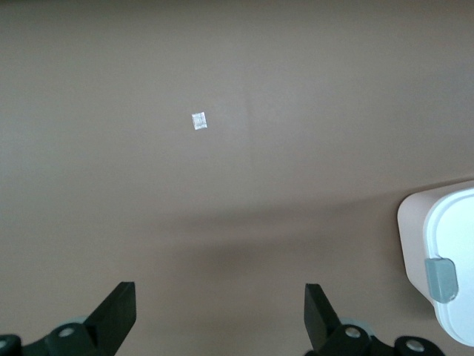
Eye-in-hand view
[INFO] the small white tag at (x=200, y=122) left/right from fingers (meters; positive means left): +0.06
[INFO] Euclidean distance to the lid at (x=449, y=220) from fingertips (meters): 0.38
[INFO] end effector to the small white tag at (x=200, y=122) axial (meters): 0.38
[INFO] the small white tag at (x=200, y=122) vertical displacement from TCP boresight, wrist camera (meters; use signs: + is down): -0.14
